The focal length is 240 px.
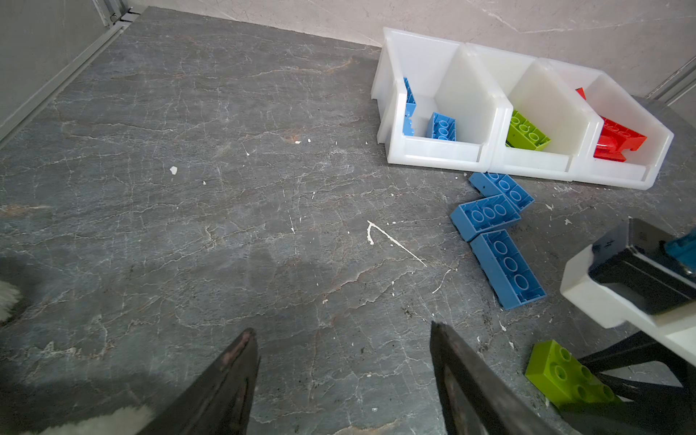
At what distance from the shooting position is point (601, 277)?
0.406 ft

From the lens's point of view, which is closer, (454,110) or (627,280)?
(627,280)

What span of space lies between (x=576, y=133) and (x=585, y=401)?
0.265 meters

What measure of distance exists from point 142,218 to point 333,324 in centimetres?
18.6

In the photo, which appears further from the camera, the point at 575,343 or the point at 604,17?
the point at 604,17

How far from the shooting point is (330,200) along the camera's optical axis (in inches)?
10.09

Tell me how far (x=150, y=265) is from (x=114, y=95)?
0.223 m

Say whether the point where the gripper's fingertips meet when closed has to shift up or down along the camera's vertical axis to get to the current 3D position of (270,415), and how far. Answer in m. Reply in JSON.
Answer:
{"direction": "down", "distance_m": 0.075}

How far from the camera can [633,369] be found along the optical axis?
20.7cm

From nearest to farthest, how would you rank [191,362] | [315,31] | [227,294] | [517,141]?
[191,362] < [227,294] < [517,141] < [315,31]

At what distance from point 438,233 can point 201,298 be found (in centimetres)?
22.4

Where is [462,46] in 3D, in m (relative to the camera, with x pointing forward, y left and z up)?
(0.334, -0.158, 0.204)

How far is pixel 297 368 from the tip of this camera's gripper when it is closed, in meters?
0.103

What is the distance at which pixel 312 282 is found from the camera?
0.207 meters

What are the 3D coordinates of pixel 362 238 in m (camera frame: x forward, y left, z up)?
(0.239, -0.014, -0.029)

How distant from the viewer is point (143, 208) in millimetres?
217

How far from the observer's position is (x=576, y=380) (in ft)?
0.591

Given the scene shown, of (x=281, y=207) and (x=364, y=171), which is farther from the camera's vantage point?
(x=364, y=171)

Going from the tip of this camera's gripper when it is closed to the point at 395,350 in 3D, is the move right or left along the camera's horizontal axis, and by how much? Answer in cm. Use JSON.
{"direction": "right", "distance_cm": 3.8}

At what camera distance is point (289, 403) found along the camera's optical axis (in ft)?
0.531

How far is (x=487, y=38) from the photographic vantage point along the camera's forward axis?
496 mm

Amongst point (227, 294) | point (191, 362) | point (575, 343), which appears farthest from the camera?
point (575, 343)

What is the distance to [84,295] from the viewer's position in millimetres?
175

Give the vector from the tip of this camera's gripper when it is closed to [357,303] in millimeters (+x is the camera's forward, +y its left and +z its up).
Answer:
(110, -9, -25)

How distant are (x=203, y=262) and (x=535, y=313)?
11.78 inches

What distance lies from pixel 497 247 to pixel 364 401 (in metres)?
0.176

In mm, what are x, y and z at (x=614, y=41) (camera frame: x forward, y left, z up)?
(509, -560, 323)
